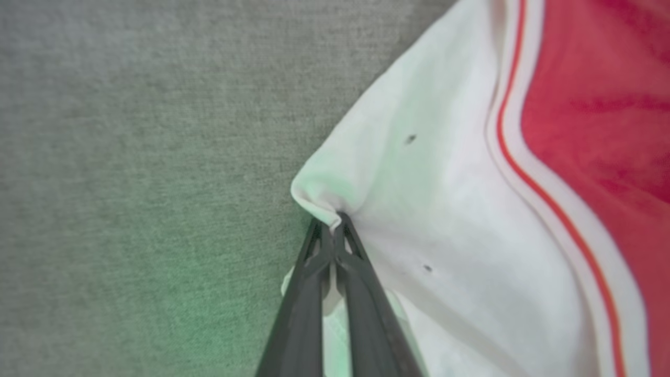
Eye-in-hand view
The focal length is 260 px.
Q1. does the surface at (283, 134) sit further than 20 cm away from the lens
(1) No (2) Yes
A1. 1

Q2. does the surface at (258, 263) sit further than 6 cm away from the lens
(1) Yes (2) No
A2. 1

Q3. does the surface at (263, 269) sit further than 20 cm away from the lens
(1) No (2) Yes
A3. 1

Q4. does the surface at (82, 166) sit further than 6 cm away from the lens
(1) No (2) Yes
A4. 2

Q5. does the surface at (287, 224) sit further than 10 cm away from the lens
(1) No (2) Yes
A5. 1

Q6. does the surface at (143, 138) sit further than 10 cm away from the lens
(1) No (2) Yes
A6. 1

